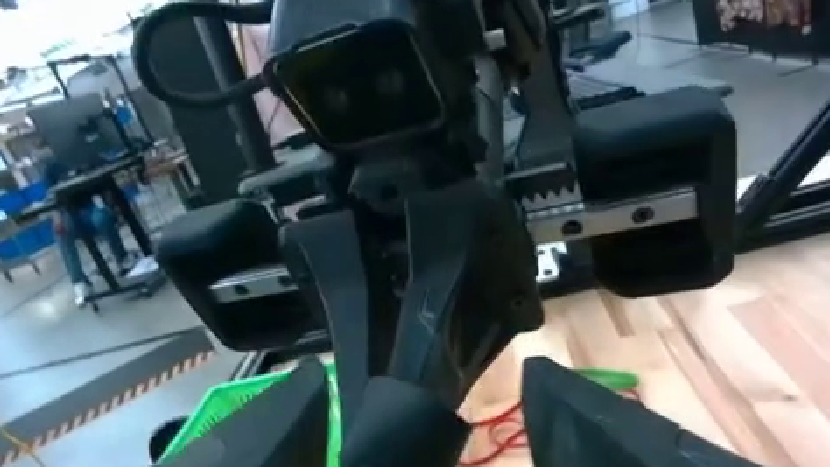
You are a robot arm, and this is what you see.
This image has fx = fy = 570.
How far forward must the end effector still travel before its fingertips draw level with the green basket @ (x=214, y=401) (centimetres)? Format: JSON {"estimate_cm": 34.0}
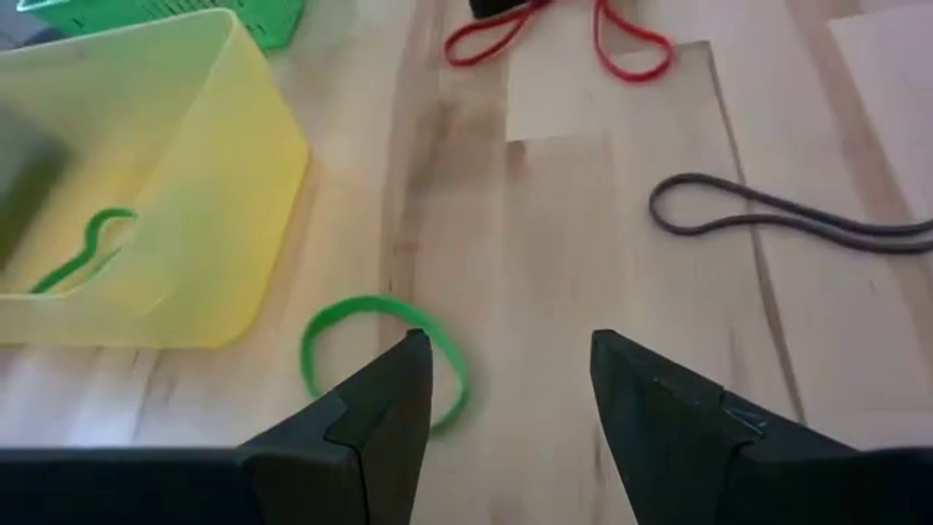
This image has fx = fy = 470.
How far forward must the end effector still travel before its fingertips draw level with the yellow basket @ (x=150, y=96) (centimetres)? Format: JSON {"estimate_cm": 14.5}
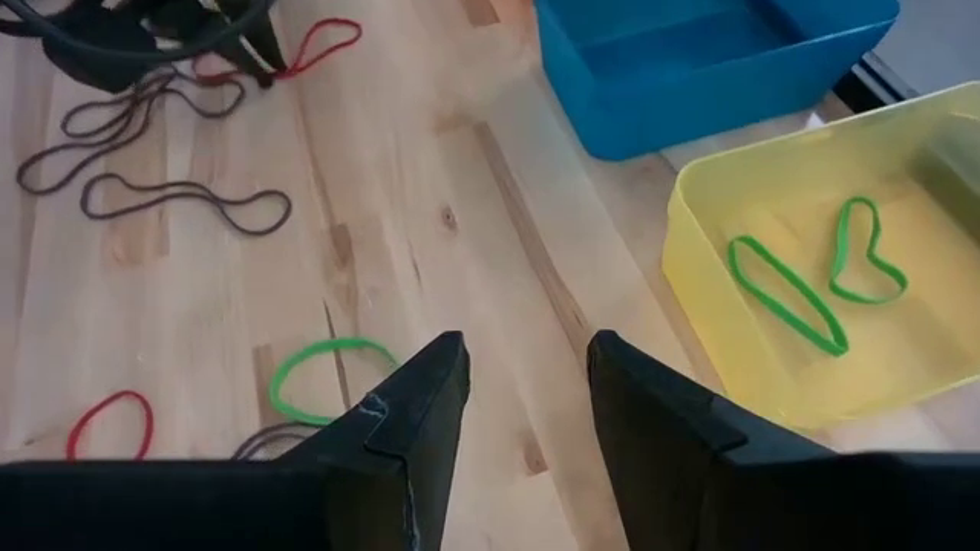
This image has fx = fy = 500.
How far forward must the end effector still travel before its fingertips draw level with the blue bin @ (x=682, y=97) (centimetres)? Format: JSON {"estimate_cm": 19.7}
